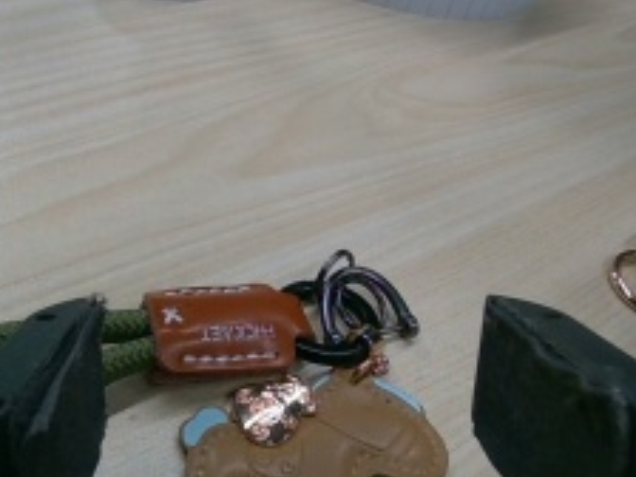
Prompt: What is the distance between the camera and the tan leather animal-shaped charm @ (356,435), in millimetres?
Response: Roughly 134 mm.

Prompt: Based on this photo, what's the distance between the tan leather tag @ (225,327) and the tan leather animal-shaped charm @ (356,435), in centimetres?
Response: Roughly 3.7 cm.

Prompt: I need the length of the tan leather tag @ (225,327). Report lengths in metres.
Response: Roughly 0.037 m.

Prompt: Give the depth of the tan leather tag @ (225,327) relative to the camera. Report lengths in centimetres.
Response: Roughly 13.9 cm.

